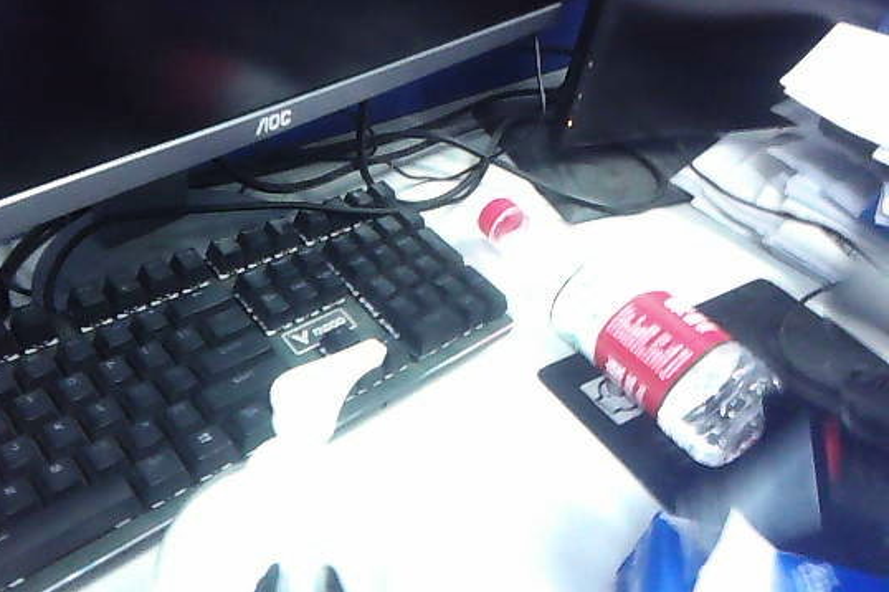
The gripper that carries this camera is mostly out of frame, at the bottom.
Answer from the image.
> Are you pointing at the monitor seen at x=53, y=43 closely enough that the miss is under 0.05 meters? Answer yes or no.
no
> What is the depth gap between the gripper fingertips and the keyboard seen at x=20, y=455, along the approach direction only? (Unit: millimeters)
roughly 179 millimeters
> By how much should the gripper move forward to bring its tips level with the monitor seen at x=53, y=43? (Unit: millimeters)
roughly 214 millimeters
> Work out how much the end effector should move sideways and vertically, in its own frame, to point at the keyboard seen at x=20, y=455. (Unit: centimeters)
14.4 centimeters left, then 14.5 centimeters down
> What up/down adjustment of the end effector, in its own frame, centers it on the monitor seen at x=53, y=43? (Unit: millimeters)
21 millimeters up
